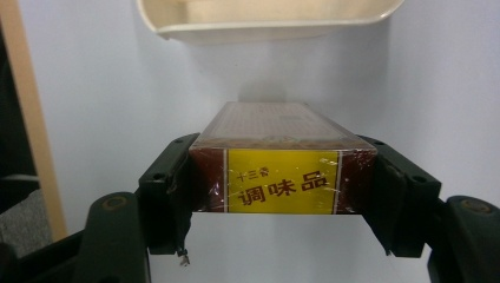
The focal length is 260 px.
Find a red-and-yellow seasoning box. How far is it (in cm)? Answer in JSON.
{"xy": [282, 162], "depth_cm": 7.0}
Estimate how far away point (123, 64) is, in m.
0.212
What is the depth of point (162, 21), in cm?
16.8
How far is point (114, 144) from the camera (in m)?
0.227
